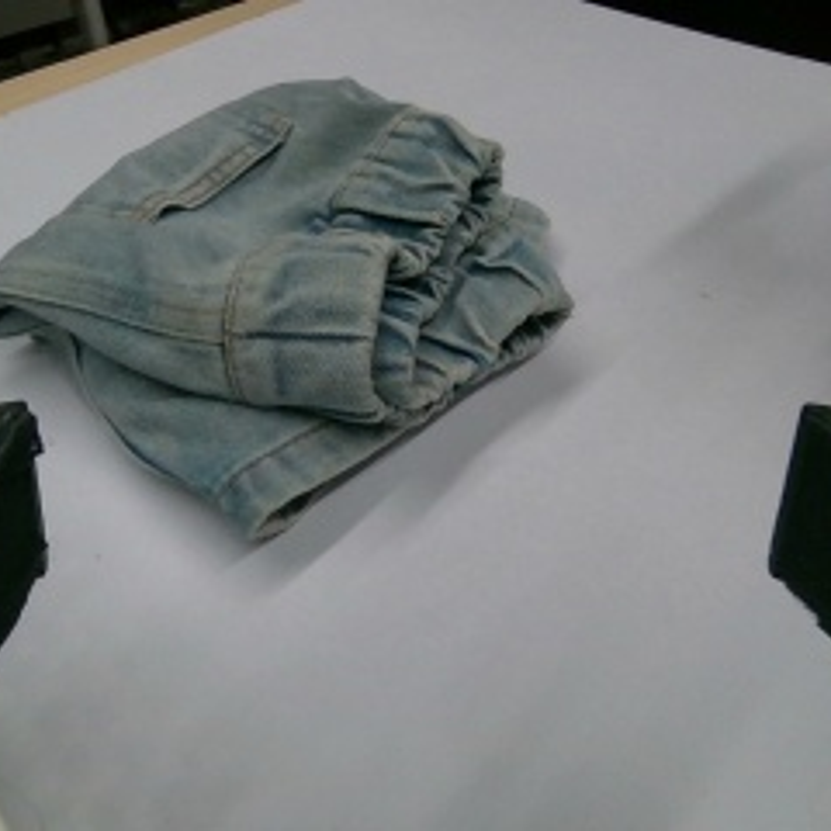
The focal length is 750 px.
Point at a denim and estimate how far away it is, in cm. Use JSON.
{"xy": [309, 292], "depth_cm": 21.8}
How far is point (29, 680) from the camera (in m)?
0.200
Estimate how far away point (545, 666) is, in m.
0.202
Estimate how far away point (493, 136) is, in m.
0.414
